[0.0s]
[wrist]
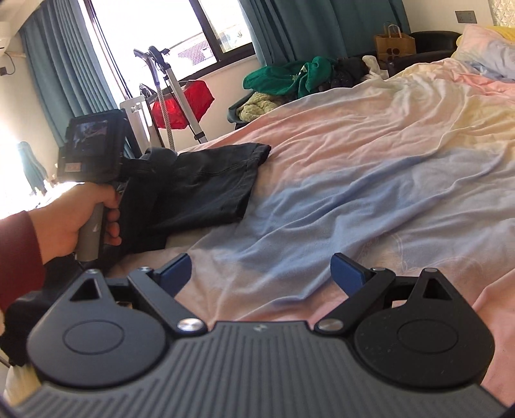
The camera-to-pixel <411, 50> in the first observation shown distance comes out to 114.8 cm.
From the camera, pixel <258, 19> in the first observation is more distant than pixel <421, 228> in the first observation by 109.3 cm.
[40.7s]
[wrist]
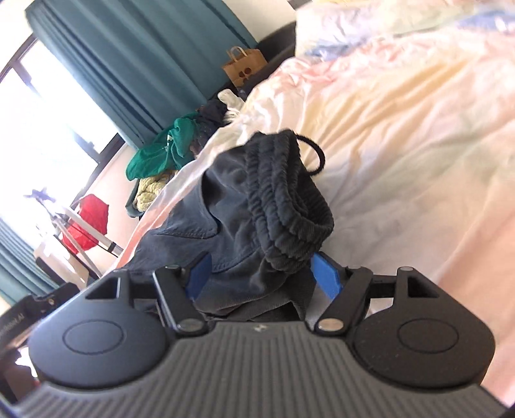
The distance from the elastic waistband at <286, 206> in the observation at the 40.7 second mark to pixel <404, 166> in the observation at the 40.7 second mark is 19.4 cm.
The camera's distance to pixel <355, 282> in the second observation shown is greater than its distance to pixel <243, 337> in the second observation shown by 2.9 cm.
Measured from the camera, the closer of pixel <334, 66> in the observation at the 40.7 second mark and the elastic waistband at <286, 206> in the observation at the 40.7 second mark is the elastic waistband at <286, 206> in the observation at the 40.7 second mark.
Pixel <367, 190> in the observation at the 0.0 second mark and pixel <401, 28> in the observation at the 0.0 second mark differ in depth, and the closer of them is pixel <367, 190> in the observation at the 0.0 second mark.
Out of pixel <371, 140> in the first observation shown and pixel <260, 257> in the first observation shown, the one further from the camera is pixel <371, 140> in the first observation shown.
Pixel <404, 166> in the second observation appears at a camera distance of 25.2 cm.
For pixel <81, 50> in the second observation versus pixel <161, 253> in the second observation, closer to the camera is pixel <161, 253> in the second observation.
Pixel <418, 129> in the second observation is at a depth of 26.7 cm.
